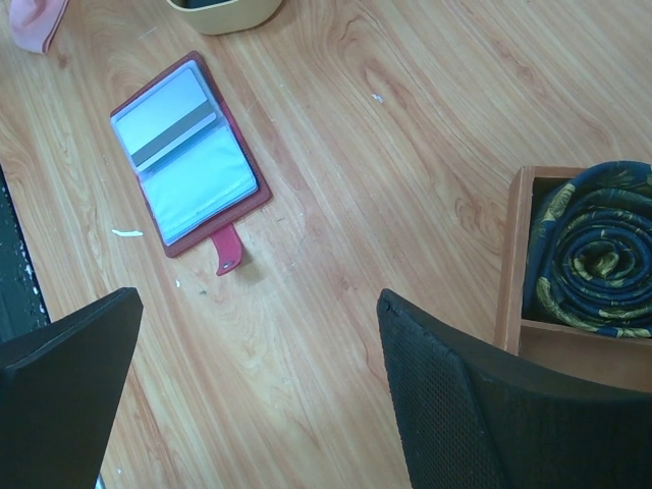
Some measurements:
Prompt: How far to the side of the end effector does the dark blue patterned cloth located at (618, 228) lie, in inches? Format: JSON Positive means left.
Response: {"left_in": -7.6}

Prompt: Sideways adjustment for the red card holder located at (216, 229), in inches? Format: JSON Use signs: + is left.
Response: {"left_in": 1.6}

